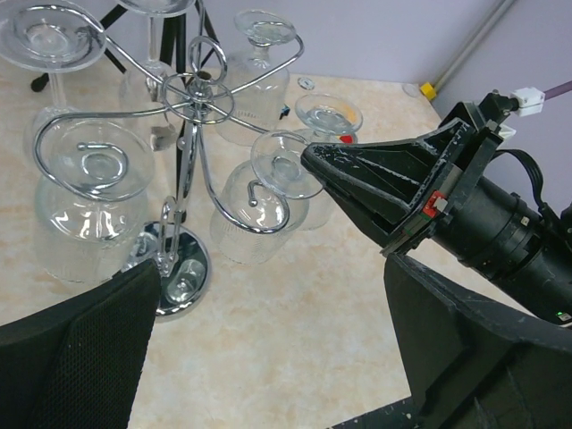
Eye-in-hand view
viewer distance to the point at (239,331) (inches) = 21.1
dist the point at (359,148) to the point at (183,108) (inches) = 5.1
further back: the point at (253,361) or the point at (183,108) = point at (253,361)
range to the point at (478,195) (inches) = 10.0
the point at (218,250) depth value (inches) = 23.3
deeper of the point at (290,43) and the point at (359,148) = point at (290,43)
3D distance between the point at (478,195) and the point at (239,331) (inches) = 15.0
